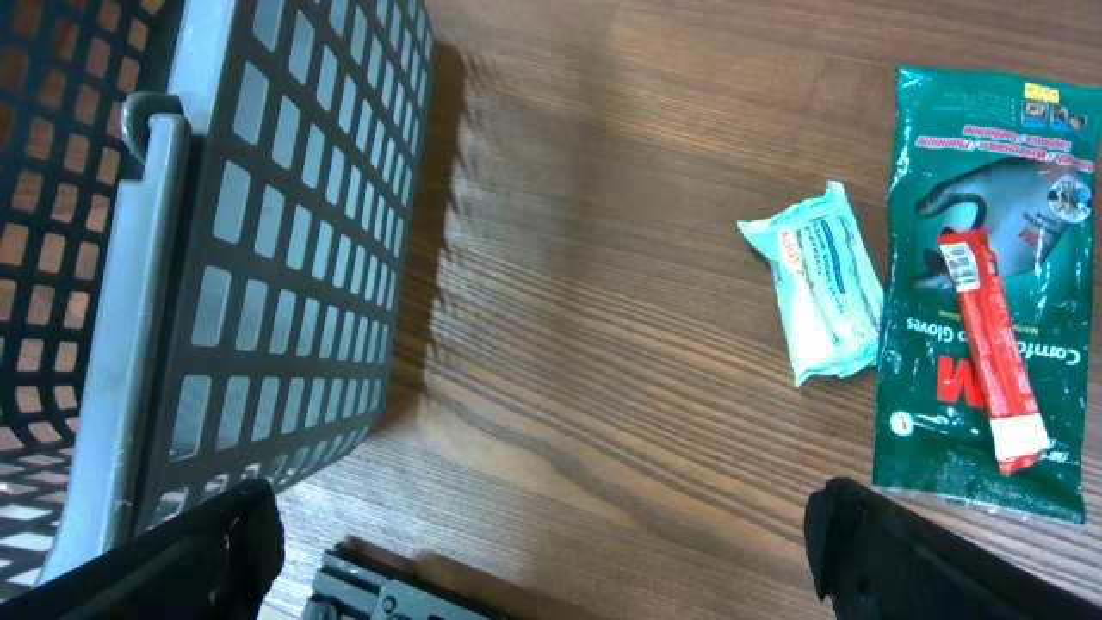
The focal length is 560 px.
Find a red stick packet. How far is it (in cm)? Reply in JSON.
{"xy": [1020, 433], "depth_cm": 34.4}
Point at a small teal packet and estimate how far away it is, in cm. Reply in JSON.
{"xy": [810, 243], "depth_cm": 36.2}
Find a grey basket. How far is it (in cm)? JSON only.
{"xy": [247, 286], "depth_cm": 20.3}
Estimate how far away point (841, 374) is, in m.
0.362
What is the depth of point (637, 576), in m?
0.379
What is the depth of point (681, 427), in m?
0.391
